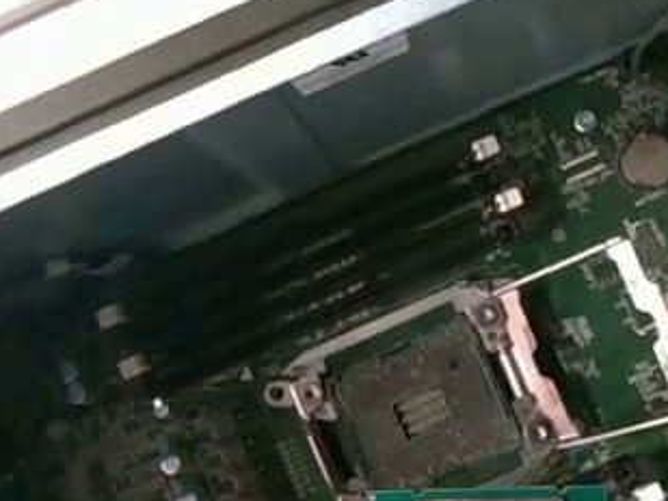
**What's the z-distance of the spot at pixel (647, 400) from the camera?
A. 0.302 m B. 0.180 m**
A

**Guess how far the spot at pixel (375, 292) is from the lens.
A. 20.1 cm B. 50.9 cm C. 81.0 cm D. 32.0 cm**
D

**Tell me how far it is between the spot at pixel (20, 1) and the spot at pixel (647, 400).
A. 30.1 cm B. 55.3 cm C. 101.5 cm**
A

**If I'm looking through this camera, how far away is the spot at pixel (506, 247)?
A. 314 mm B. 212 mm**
A

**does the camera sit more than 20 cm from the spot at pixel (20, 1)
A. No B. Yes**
B

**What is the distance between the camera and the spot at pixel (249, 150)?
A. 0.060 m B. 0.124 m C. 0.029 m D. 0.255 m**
D

